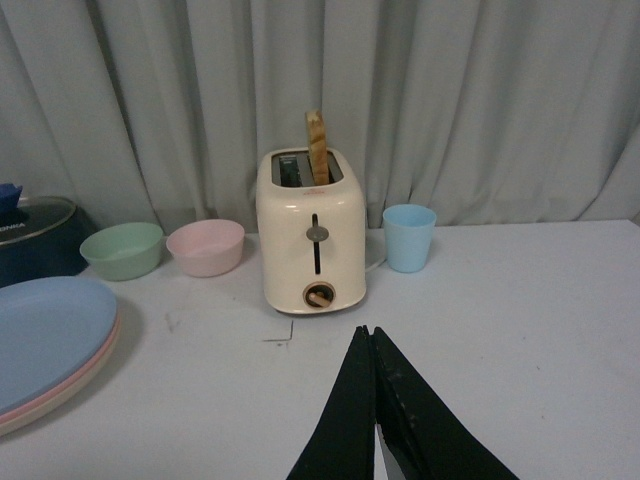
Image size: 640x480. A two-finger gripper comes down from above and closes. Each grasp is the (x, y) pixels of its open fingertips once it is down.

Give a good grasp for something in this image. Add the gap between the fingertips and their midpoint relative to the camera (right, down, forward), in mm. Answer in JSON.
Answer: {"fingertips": [[376, 238], [438, 244]], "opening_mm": 87, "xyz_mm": [124, -5, 572]}

